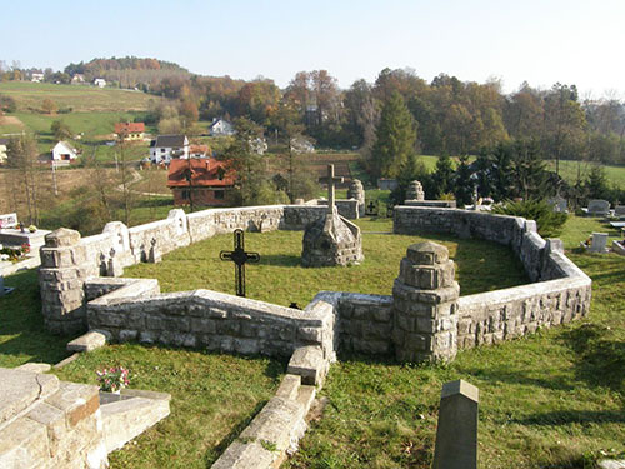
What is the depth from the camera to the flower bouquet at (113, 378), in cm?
469.5
